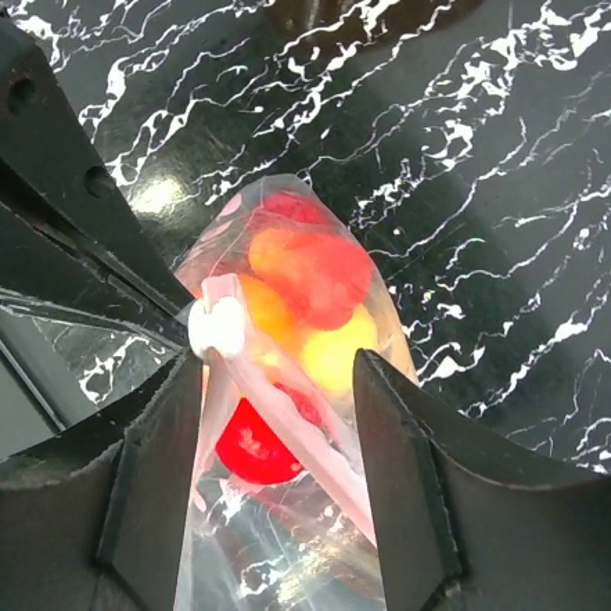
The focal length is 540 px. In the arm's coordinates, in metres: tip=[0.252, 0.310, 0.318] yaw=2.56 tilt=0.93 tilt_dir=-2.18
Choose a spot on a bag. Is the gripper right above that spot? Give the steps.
Bag: pixel (247, 552)
Where the gripper would land: (272, 327)
Error right in the picture ≈ -0.023 m
Error up in the picture ≈ -0.187 m
Picture right, in the arm's axes = (cos(yaw), sin(yaw)) = (cos(2.56), sin(2.56)) = (-0.836, 0.549)
Picture up, in the arm's axes = (-sin(yaw), cos(yaw)) = (-0.549, -0.836)
Move = error right × picture right + error up × picture up = -0.023 × (-0.836, 0.549) + (-0.187) × (-0.549, -0.836) = (0.122, 0.144) m
Goal = tip + move = (0.252, 0.310) + (0.122, 0.144) = (0.374, 0.454) m
Distance to move = √(0.122² + 0.144²) = 0.189 m
Lined up (within 0.02 m)? 0.189 ≥ 0.02, so no
